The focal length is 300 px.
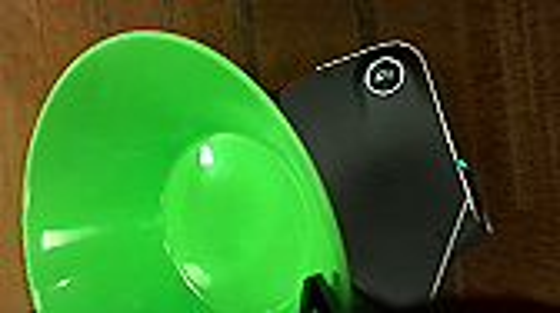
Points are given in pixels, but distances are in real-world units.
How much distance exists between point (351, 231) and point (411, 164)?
0.128 metres

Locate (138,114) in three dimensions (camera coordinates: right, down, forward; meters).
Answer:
(-0.080, -0.023, 0.170)

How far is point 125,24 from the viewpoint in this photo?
1.100 metres

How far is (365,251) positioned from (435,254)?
9.0 cm

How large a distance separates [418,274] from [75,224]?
15.41 inches

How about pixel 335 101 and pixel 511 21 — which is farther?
pixel 511 21

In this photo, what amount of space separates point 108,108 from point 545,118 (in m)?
0.734

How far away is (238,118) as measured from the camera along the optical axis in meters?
0.157

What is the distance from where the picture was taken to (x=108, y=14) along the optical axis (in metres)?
1.140

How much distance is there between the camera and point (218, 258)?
17.8 cm

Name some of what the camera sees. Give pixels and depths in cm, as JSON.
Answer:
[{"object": "green bowl", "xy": [168, 191], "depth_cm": 19.4}]

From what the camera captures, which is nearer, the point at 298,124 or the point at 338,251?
the point at 338,251

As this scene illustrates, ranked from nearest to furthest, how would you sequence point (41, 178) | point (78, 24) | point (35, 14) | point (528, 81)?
point (41, 178) < point (528, 81) < point (78, 24) < point (35, 14)

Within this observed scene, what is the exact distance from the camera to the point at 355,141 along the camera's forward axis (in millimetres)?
454

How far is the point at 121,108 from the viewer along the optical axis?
16.6cm

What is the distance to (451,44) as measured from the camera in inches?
25.24

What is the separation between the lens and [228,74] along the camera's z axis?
0.416ft

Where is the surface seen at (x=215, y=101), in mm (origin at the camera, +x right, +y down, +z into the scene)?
(-33, -28, 154)
